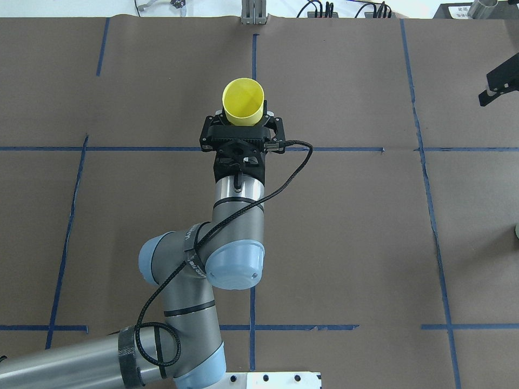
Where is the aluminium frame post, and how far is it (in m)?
(253, 12), 0.992 m
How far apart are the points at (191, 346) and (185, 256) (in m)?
0.121
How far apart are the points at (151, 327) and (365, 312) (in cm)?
43.7
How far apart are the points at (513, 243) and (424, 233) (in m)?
0.194
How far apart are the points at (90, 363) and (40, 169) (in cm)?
55.4
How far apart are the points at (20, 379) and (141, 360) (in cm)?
14.4
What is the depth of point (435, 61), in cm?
98.8
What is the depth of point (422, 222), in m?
0.833
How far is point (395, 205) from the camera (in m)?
0.853
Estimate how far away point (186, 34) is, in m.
1.019
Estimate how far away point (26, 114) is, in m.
0.929
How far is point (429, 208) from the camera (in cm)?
84.9
